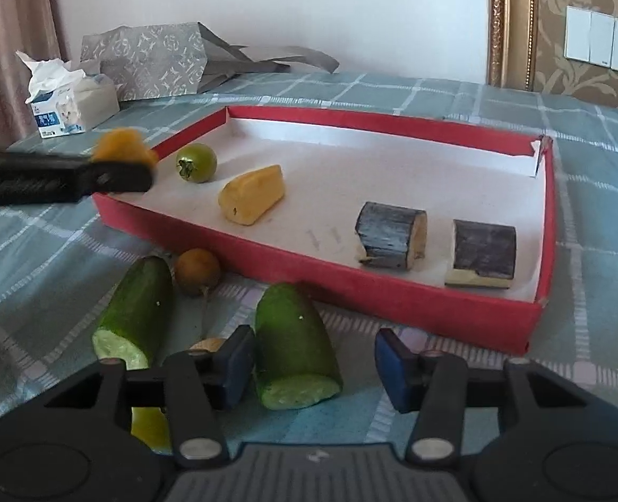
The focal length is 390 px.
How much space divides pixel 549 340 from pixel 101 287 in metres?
0.269

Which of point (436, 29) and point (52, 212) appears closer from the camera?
point (52, 212)

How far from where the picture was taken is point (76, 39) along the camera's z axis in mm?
978

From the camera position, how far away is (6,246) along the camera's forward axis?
0.958ft

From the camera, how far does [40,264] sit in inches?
10.38

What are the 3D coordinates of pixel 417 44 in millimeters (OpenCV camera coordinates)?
(207, -395, 664)

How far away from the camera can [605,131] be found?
0.367 metres

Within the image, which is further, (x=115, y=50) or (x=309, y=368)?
(x=115, y=50)

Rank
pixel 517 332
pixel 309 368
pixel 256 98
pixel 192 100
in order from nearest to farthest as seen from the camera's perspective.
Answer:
pixel 309 368
pixel 517 332
pixel 256 98
pixel 192 100

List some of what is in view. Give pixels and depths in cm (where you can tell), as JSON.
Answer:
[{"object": "tissue pack", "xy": [69, 105], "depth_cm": 49.4}, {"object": "small brown fruit", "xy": [197, 271], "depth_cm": 21.3}, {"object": "yellow fruit", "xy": [151, 426]}]

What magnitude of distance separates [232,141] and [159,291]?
0.237 m

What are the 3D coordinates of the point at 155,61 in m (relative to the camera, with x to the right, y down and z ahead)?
(-0.250, -0.304, 0.555)

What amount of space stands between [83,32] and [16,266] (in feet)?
3.551

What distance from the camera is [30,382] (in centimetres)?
17.3

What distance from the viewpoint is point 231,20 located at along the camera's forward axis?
2.548 ft

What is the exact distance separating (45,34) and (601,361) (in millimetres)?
1480

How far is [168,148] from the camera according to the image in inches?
13.42

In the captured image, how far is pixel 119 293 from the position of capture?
0.190 metres
